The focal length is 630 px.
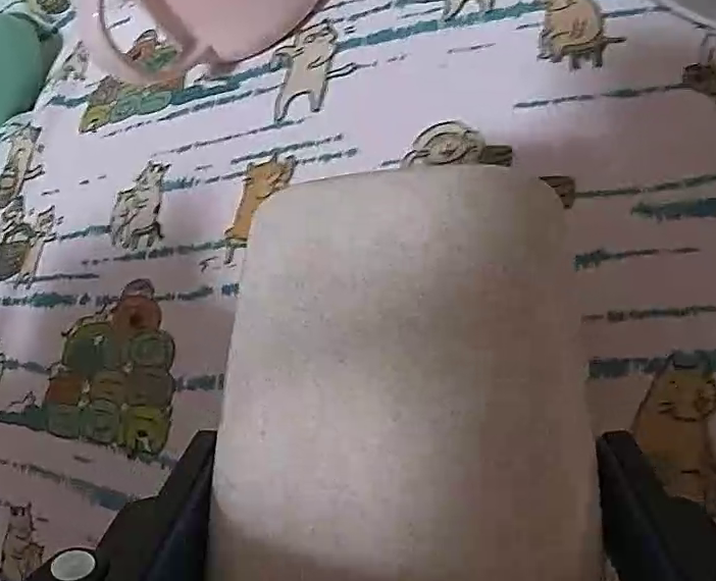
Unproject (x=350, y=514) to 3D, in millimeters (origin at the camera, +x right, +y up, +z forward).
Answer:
(-1, -32, 86)

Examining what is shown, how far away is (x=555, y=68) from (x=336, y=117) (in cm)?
7.8

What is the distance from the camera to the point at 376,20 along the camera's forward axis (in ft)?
0.756

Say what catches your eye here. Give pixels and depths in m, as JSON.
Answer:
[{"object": "beige-pink handleless cup", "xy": [402, 457], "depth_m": 0.088}]

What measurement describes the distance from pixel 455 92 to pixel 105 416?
166mm

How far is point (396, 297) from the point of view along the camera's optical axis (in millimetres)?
100

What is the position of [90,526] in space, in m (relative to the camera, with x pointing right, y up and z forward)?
(-0.095, -0.082, 0.195)

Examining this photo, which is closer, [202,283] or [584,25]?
[584,25]

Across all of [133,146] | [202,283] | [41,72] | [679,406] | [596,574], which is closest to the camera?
[596,574]

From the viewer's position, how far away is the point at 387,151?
0.201 metres

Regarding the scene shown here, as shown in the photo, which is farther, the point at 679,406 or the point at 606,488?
the point at 679,406

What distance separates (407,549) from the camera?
0.269 feet

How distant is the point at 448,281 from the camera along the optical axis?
9.9 cm

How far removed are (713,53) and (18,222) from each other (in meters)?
0.318

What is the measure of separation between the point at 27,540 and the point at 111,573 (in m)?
0.172

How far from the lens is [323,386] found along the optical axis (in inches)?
3.80

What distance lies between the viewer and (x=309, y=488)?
0.090 m

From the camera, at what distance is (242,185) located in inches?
8.84
